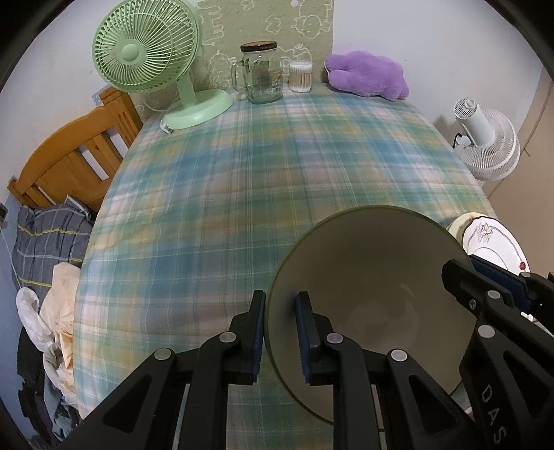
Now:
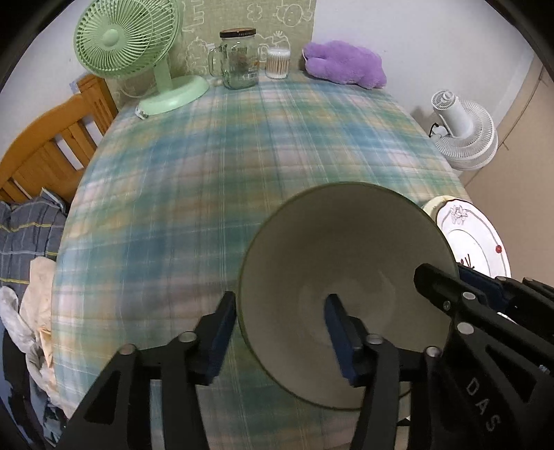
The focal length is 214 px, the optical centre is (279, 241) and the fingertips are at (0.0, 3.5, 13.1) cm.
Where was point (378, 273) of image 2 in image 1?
[403, 299]
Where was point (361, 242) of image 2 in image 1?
[389, 268]
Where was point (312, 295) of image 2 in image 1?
[339, 318]
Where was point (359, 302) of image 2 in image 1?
[384, 326]
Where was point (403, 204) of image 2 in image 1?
[429, 226]
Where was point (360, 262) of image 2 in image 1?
[387, 287]
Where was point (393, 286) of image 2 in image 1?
[415, 311]
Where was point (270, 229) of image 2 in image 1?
[301, 250]
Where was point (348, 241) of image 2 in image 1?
[376, 267]
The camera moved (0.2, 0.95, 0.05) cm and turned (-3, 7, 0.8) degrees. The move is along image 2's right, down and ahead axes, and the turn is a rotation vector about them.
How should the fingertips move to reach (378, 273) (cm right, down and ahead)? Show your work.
In image 1: (403, 299)
Lens distortion: too large to triangulate
Depth by eye ≈ 13.7 cm
Right of the camera ≈ 6.9 cm
Down from the camera ≈ 2.3 cm
From the fingertips = (right, down, depth) - fingertips = (6.9, 2.3, 13.7) - (0.0, 3.5, 13.1) = (6.9, -1.2, 0.6) cm
If I closed now, would that point be between the fingertips? no
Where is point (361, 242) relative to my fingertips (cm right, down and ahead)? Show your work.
In image 1: (389, 268)
Lens distortion: too large to triangulate
Depth by eye ≈ 13.6 cm
Right of the camera ≈ 5.5 cm
Down from the camera ≈ 0.1 cm
From the fingertips = (right, down, depth) - fingertips = (5.5, 0.1, 13.6) - (0.0, 3.5, 13.1) = (5.5, -3.4, 0.5) cm
If I closed now, would that point be between the fingertips? no
